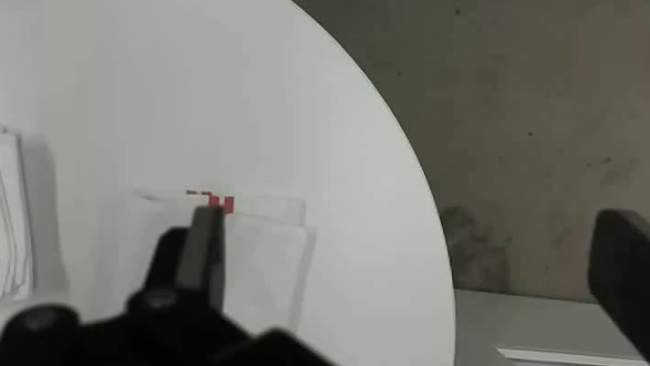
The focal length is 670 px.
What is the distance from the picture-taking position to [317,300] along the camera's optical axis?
2.133ft

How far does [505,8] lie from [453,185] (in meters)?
0.379

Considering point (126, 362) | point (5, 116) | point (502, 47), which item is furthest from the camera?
point (502, 47)

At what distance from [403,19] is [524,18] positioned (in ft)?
0.874

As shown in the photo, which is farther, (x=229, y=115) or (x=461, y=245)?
(x=461, y=245)

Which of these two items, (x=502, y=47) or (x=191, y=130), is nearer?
(x=191, y=130)

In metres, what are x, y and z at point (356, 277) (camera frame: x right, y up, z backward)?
(0.030, -0.091, -0.655)

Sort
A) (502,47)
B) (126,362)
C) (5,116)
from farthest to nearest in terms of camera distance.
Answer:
(502,47) → (5,116) → (126,362)

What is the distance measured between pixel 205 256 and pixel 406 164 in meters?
0.530

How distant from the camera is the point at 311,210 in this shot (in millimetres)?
638

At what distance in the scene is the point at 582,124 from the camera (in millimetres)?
1485

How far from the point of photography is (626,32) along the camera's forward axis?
57.94 inches

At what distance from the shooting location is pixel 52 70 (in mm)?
558

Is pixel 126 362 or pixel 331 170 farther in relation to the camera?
pixel 331 170

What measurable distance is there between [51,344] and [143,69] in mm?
511

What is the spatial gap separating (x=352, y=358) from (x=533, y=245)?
3.118ft

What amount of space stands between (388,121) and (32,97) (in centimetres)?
32.3

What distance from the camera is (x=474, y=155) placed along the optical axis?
4.696 feet

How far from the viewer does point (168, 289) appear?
4.47 inches

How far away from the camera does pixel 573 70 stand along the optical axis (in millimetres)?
1455

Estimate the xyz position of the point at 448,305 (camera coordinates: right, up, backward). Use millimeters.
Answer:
(121, -120, -672)

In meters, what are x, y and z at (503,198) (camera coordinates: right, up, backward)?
(0.382, -0.032, -1.469)

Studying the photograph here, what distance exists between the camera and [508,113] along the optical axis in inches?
56.43
